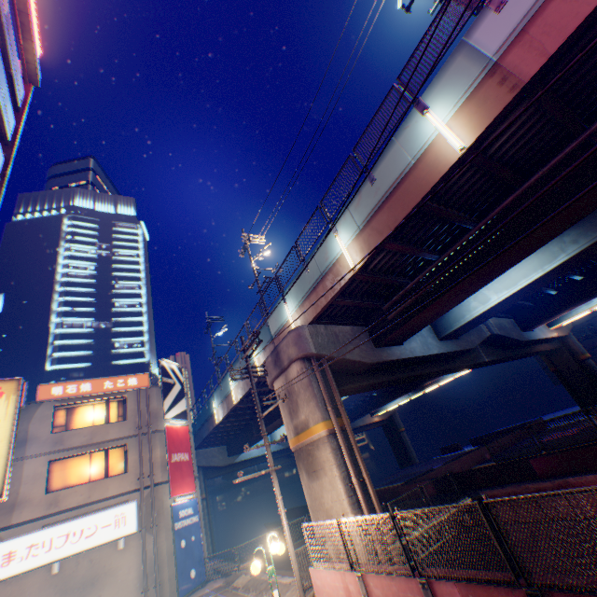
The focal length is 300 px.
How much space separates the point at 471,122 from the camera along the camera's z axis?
778 centimetres

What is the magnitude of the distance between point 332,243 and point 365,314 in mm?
4859

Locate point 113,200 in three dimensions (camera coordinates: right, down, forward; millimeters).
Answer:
(-40126, -21327, 64688)

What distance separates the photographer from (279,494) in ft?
36.8

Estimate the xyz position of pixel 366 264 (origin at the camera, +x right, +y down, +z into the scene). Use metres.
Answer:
(2.53, -1.28, 11.18)

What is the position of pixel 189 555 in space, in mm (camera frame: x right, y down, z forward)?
(-6348, 15013, 17438)

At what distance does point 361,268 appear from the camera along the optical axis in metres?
11.3

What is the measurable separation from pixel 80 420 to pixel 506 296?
25.1 metres

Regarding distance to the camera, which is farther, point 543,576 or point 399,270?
point 399,270

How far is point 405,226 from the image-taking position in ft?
34.5

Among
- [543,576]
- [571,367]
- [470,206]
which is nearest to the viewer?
[543,576]

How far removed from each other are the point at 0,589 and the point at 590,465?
1009 inches

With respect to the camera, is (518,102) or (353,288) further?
(353,288)

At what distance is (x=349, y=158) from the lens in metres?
11.5

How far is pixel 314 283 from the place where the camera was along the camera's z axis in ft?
44.6

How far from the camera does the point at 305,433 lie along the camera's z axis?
41.9 ft

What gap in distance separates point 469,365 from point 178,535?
21.2 meters

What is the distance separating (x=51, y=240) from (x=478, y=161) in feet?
219

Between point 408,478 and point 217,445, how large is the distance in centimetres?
2040

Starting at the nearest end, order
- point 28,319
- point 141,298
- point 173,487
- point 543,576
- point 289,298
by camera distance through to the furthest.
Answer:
1. point 543,576
2. point 289,298
3. point 173,487
4. point 28,319
5. point 141,298

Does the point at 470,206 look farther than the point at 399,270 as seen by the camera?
No

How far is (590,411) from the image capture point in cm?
1209

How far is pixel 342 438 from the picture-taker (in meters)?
11.6
